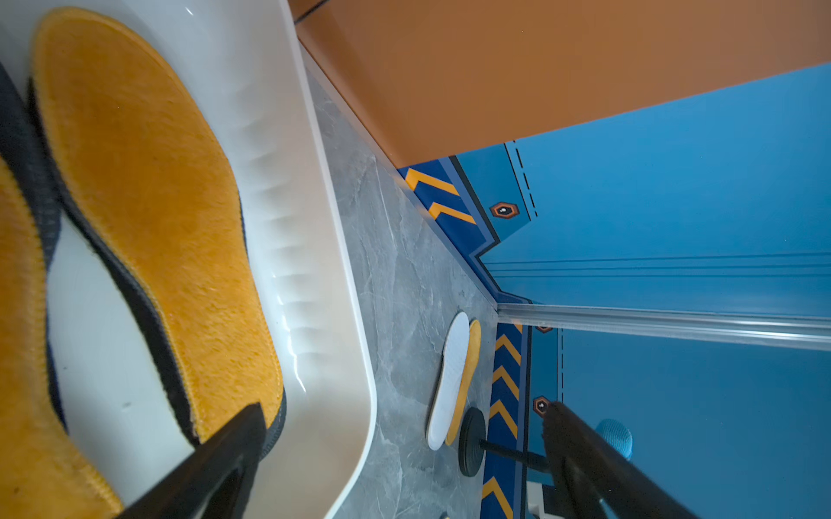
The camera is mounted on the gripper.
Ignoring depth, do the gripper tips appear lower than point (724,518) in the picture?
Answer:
No.
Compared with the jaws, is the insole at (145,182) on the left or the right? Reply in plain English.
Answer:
Left, judging by the image.
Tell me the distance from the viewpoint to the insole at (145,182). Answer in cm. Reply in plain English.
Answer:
Close to 15.2 centimeters.
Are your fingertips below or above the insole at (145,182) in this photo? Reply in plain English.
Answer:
The fingertips appear below the insole at (145,182) in the photo.
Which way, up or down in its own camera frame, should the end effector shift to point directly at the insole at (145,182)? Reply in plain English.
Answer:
That's a move up.
